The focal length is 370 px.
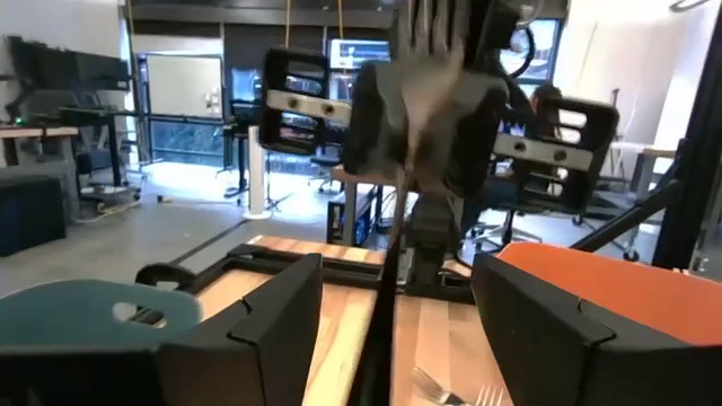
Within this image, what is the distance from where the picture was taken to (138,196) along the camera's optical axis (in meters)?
3.707

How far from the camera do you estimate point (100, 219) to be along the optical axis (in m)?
3.167

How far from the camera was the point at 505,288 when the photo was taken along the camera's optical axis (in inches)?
3.34

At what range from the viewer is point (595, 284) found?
0.535 meters

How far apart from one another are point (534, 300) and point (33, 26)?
5.012 meters

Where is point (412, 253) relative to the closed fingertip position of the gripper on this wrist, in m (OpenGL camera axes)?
(0.073, -0.062, -0.528)

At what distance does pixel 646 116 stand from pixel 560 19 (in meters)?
1.342

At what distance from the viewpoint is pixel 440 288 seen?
0.626 metres

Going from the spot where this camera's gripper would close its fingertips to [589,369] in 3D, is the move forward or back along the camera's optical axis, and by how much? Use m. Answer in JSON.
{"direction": "back", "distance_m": 0.050}

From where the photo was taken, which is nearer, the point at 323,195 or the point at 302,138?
the point at 302,138

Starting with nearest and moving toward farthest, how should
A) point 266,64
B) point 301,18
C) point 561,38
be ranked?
1. point 266,64
2. point 561,38
3. point 301,18

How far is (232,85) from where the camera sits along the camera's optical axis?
4.618 m

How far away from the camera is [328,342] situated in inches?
19.27

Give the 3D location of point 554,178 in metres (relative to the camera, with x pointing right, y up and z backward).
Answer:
(0.102, 0.015, -0.195)

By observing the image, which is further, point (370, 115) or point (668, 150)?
point (668, 150)

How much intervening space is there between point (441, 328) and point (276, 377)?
0.507m

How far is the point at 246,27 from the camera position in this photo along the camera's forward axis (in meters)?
4.438

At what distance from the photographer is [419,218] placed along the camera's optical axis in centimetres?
59.9

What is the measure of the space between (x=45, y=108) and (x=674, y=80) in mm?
5533

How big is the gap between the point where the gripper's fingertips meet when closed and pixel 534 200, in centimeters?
12.0

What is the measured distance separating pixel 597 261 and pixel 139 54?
5615 millimetres

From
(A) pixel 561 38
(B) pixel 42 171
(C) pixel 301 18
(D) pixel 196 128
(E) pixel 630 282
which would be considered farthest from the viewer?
(D) pixel 196 128

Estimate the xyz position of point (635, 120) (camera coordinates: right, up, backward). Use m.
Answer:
(2.683, 0.856, -3.577)

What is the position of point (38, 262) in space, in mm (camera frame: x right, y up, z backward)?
(-2099, -359, -2327)

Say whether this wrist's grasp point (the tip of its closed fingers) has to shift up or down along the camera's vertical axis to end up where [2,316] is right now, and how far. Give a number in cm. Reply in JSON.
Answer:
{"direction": "down", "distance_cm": 7.8}

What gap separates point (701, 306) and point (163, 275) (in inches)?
29.79

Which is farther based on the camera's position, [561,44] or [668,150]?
[561,44]
